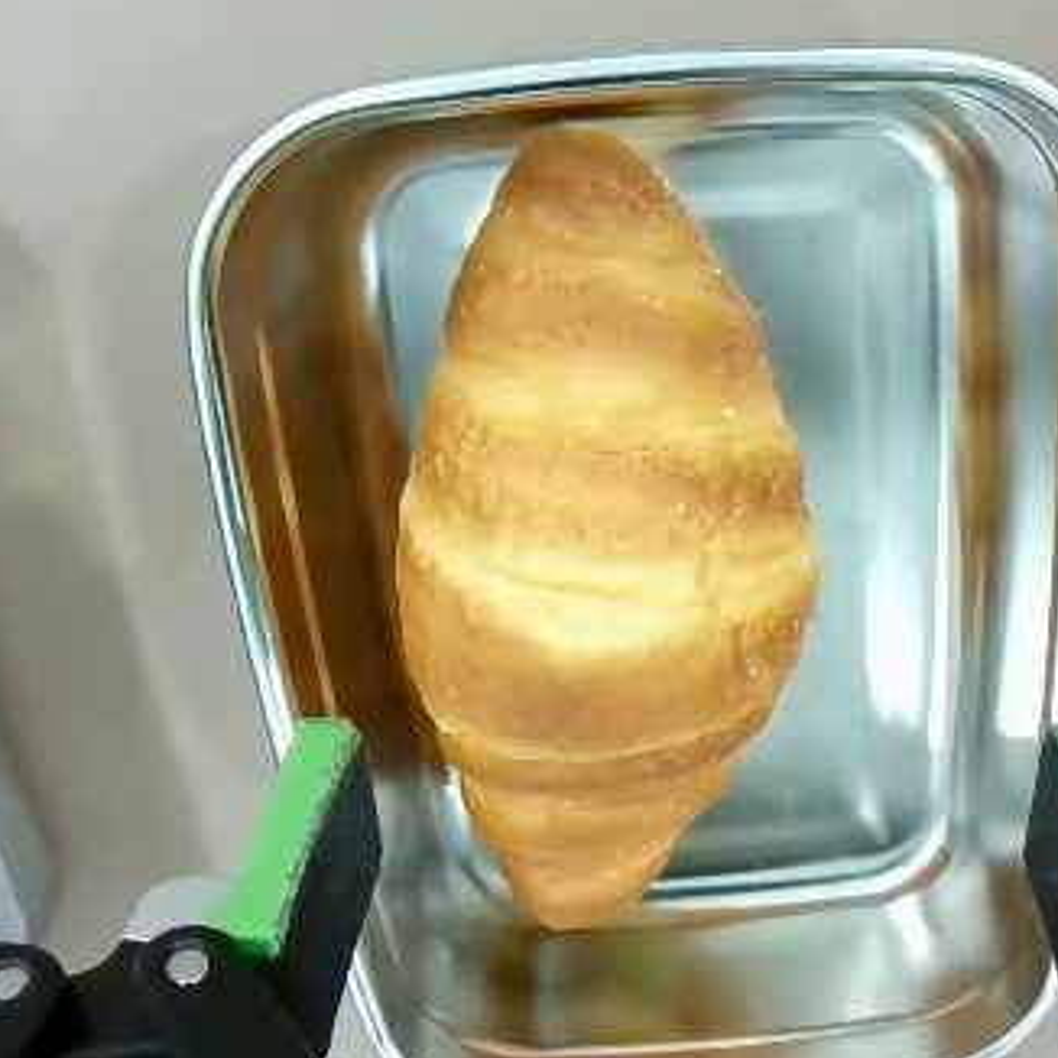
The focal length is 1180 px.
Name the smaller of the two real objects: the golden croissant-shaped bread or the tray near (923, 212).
the golden croissant-shaped bread
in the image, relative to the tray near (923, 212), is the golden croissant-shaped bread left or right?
left
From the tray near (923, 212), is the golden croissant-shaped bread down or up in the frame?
down
